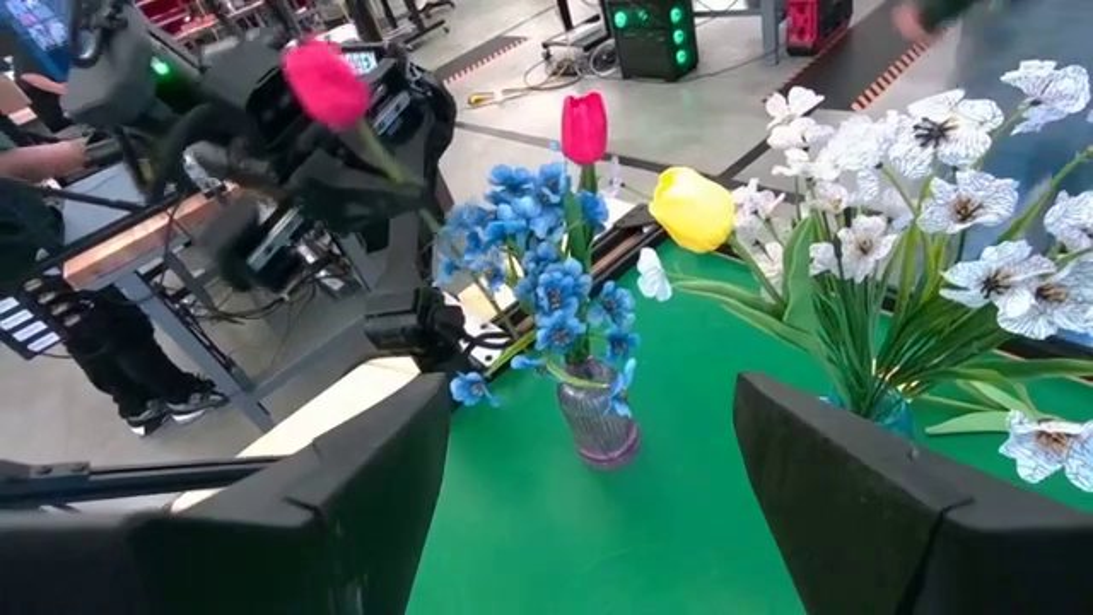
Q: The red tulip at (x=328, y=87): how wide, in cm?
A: 3.2 centimetres.
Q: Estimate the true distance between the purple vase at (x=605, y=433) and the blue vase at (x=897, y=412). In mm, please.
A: 228 millimetres.
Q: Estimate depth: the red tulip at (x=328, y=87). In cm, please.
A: 29.4 centimetres.
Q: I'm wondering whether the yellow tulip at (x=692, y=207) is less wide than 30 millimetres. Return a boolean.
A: False
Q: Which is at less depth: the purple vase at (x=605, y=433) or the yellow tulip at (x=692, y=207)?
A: The yellow tulip.
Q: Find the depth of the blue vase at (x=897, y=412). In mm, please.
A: 364 millimetres.
